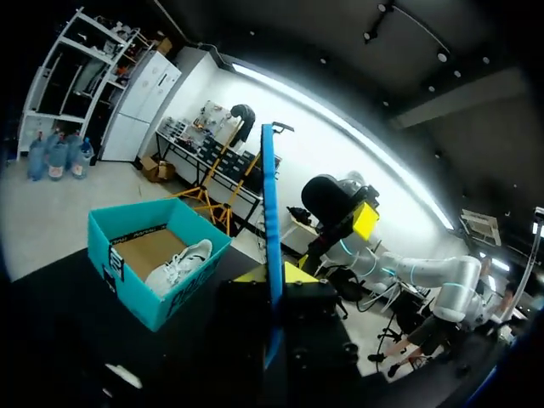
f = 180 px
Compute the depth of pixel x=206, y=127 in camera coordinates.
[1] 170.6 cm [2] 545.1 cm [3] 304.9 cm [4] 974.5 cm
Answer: 3
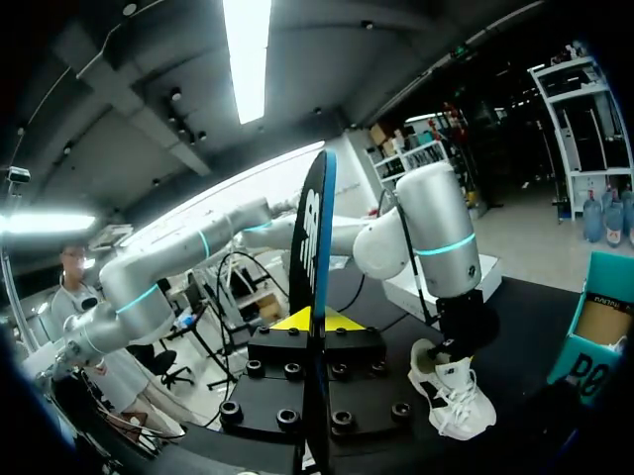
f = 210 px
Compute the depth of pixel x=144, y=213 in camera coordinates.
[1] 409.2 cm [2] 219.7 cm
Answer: 1
